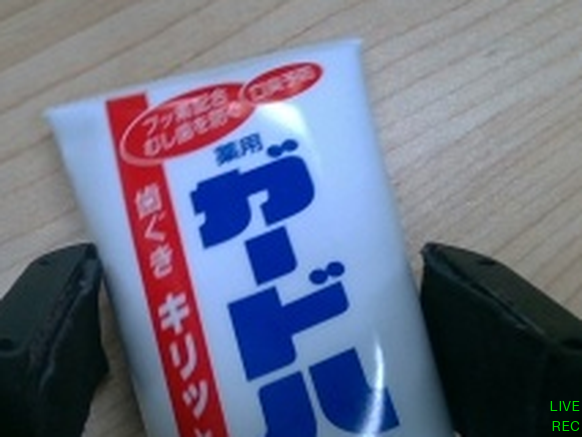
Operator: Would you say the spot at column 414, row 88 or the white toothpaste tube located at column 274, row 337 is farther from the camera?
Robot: spot at column 414, row 88
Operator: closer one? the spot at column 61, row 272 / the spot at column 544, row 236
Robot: spot at column 61, row 272
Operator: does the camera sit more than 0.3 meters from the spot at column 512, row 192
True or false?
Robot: False
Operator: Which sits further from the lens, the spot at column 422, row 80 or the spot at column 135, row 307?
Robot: spot at column 422, row 80
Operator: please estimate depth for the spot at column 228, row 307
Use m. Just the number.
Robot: 0.089
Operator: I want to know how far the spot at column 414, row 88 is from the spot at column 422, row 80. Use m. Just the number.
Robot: 0.003
